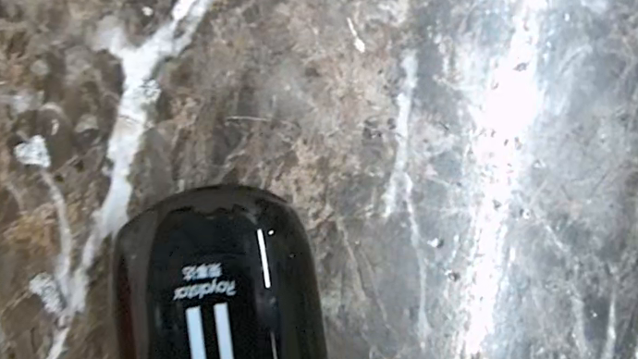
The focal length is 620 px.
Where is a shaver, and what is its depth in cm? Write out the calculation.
Location: (215, 278)
Opposite edges: (119, 345), (322, 322)
Span in pixels = sqrt((322 - 119)**2 + (345 - 322)**2) = 204 px
Actual span ~ 5.2 cm
Depth = focal length * actual span / span in pixels = 620 * 5.2 / 204 = 15.8 cm
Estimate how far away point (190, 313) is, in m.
0.15
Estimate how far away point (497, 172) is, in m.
0.19
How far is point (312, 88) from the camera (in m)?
0.19
